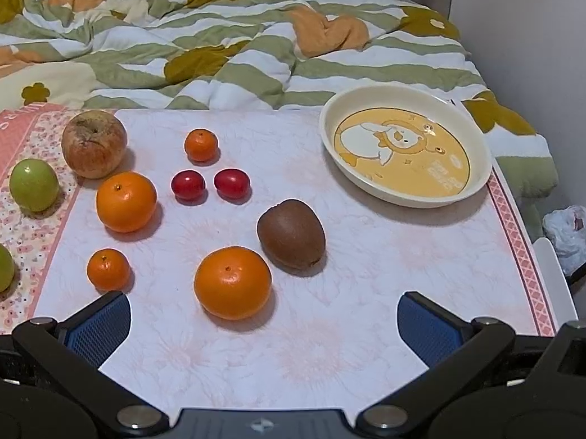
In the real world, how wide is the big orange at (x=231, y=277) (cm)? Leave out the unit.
5.9

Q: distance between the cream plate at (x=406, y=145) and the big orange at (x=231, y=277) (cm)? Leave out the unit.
28.0

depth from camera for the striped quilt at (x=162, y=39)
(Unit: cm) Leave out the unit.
97.7

